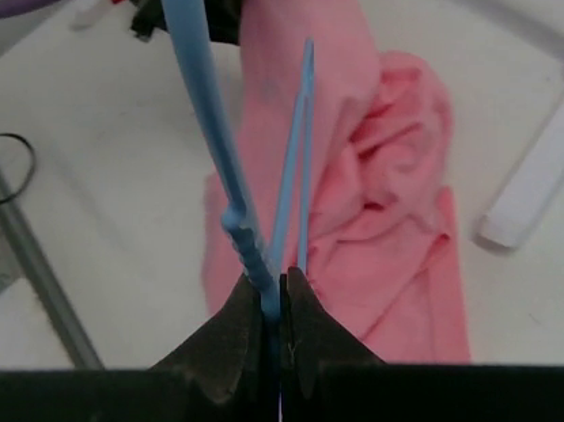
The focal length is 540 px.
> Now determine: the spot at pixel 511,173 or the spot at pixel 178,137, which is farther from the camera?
The spot at pixel 178,137.
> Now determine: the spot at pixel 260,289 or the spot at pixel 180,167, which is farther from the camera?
The spot at pixel 180,167.
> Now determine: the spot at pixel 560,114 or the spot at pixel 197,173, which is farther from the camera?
The spot at pixel 197,173.
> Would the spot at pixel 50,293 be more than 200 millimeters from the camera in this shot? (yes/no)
Yes.
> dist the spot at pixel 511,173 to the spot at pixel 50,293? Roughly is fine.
420 millimeters.
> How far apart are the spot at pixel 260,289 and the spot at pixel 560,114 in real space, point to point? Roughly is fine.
372 millimeters.
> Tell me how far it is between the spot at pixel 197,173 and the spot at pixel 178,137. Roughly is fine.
54 millimeters.
